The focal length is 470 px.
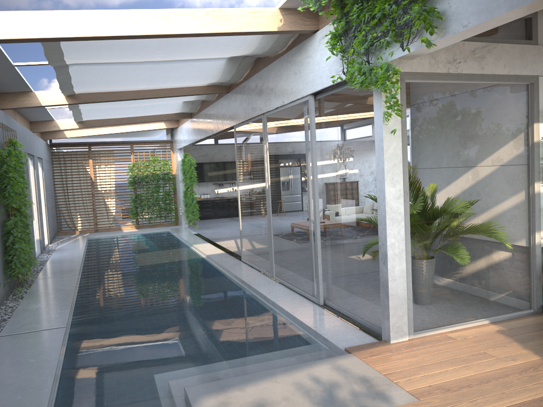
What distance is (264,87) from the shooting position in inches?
297

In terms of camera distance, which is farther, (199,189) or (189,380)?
(199,189)

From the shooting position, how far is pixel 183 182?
16.2 m

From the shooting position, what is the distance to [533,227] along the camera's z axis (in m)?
5.27

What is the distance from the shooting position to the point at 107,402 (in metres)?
3.91

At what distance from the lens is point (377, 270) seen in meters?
4.94

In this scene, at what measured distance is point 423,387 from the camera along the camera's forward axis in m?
3.70

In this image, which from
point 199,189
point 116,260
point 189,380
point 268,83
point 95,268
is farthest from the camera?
point 199,189

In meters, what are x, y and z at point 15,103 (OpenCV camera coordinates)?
(-4.51, -1.77, 8.29)

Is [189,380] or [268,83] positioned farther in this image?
[268,83]

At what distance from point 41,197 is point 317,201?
9.85 m

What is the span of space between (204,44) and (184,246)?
7.18 metres

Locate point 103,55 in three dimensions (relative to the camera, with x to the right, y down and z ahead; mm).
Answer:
(-2122, -1862, 5928)

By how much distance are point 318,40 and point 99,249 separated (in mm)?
9234

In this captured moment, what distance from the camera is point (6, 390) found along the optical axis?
13.3 feet

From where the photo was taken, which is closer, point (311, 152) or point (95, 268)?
point (311, 152)

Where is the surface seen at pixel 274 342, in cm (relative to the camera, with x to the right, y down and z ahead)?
(3, 150, 510)

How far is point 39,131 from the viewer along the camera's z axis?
12222mm

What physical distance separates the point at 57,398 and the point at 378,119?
384 centimetres

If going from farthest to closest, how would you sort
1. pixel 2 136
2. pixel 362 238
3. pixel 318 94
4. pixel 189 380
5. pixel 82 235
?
pixel 82 235
pixel 2 136
pixel 318 94
pixel 362 238
pixel 189 380

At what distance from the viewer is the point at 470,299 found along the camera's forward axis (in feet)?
16.5

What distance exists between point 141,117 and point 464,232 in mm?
10249

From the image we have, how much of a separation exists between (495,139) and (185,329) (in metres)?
4.14
